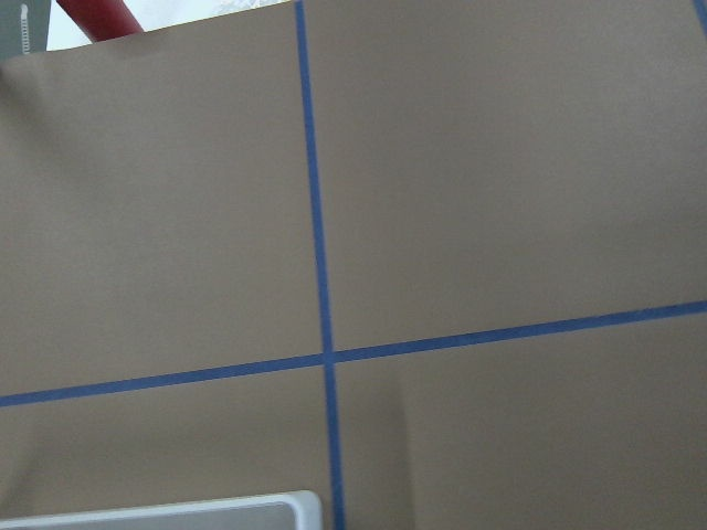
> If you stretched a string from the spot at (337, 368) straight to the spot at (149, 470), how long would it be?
The spot at (149, 470) lies at a distance from the spot at (337, 368) of about 0.188 m.
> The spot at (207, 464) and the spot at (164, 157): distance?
The vector from the spot at (207, 464) to the spot at (164, 157) has a length of 0.305 m.
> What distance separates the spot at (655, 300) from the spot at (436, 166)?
The direct distance between the spot at (655, 300) and the spot at (436, 166) works out to 0.217 m.
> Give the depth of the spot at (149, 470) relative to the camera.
Measured from the camera, the spot at (149, 470) is 0.449 m away.
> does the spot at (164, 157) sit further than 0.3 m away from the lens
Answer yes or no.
Yes.
